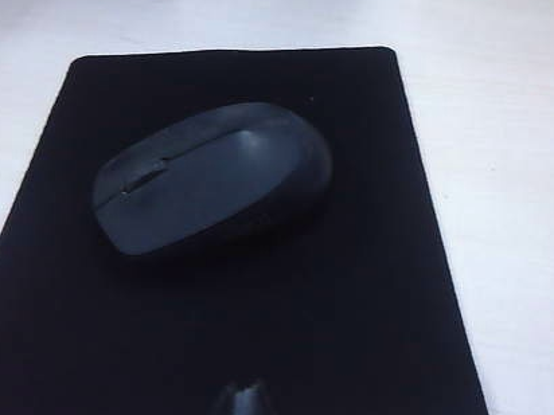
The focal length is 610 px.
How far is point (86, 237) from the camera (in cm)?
25.4
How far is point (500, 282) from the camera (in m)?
0.23
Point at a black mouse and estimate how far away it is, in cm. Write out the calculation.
Position in the image: (235, 169)
Edges: (94, 213), (326, 143)
Size in the image = sqrt((326 - 94)^2 + (213 - 143)^2) = 242 px
Physical size: about 9.8 cm
Depth = focal length * physical size / size in the image = 610 * 9.8 / 242 = 24.7 cm
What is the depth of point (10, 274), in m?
0.24
